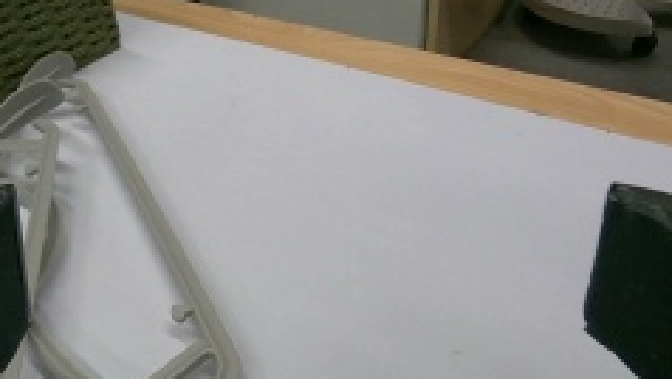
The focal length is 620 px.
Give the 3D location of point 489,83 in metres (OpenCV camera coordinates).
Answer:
(0.121, -0.086, 0.512)

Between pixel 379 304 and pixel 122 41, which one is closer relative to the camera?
pixel 379 304

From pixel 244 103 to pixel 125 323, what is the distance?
222 millimetres

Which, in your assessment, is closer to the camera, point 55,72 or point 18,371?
point 18,371

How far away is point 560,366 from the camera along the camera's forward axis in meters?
0.287

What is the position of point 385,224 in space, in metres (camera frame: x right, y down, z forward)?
(0.027, 0.020, 0.362)

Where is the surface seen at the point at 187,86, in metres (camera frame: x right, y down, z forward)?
(-0.124, -0.086, 0.500)

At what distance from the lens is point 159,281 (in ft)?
1.071

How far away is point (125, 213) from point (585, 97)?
351 mm

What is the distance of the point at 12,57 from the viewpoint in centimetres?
46.9

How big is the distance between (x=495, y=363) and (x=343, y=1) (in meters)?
1.481

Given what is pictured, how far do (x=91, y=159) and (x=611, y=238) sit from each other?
389mm

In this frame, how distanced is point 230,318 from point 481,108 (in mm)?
251

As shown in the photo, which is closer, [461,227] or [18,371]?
[18,371]

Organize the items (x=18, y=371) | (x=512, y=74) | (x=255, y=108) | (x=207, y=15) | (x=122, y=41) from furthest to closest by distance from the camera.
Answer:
(x=207, y=15), (x=122, y=41), (x=512, y=74), (x=255, y=108), (x=18, y=371)

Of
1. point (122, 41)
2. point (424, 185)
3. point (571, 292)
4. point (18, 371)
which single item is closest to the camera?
point (18, 371)

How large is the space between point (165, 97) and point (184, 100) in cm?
2.0

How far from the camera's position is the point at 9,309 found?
7.8 cm

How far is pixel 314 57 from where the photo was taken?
562 mm

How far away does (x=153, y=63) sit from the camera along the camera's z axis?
1.749ft

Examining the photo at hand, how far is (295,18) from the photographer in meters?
1.744

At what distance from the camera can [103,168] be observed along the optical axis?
1.345ft

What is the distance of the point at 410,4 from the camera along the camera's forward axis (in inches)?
62.15
